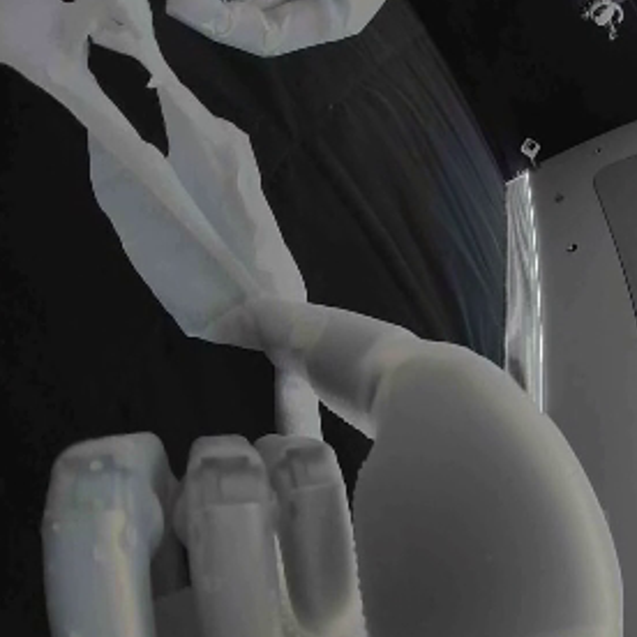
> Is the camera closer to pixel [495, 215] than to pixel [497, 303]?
No.
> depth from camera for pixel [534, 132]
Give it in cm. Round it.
Around 217 cm.
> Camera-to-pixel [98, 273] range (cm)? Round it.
Roughly 44 cm.
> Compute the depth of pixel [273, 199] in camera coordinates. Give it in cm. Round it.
Pixel [273, 199] sits about 75 cm away.
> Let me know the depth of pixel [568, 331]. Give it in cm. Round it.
Somewhere near 135 cm.
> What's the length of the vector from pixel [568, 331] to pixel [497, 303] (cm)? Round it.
Around 45 cm, point to point.
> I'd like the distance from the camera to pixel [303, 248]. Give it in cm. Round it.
Pixel [303, 248] sits about 79 cm away.
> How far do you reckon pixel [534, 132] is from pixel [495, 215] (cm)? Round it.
89 cm or so.
